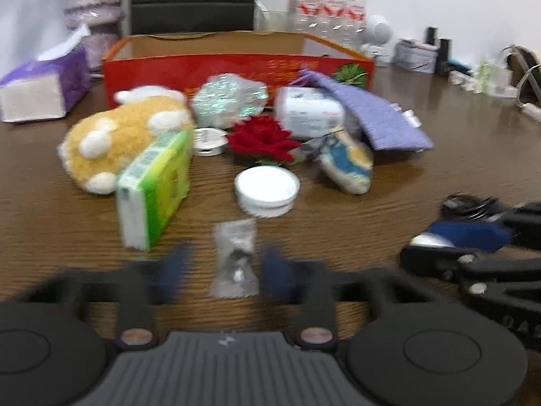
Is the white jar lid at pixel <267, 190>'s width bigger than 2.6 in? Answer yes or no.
no
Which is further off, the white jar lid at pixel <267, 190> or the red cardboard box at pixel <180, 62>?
the red cardboard box
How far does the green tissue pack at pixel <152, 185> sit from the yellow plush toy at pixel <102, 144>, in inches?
approx. 2.8 in
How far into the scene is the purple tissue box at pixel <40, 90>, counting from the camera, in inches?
approx. 12.6 in
